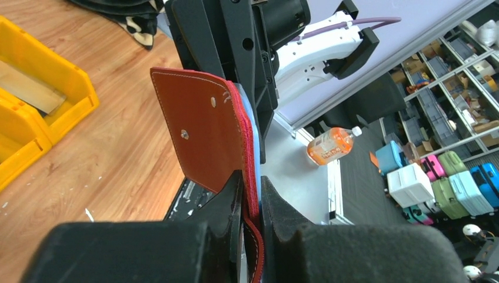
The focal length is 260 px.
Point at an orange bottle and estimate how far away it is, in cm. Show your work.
Pixel: (331, 145)
Opposite edges: (308, 156), (361, 130)
Apparent size = √((361 − 308)² + (156 − 130)²) = 59 px
Physical size ≈ 20.5 cm
Depth = focal length × physical size ÷ apparent size = 260 × 20.5 ÷ 59 = 90.3 cm
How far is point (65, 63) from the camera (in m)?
0.43
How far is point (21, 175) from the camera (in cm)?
38.0
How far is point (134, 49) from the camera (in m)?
0.65
